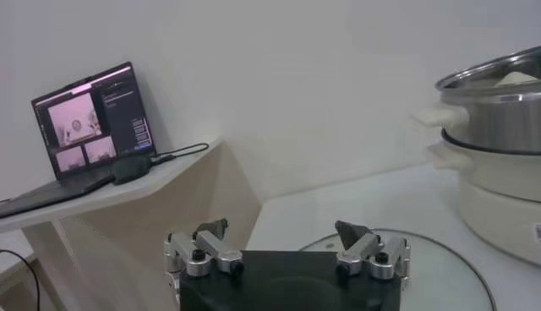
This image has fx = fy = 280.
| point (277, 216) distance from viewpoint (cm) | 65.1 |
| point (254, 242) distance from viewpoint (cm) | 57.7 |
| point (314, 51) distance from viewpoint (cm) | 64.5 |
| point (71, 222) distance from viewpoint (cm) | 91.3 |
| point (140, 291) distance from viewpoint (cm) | 94.8 |
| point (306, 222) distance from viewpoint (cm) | 58.7 |
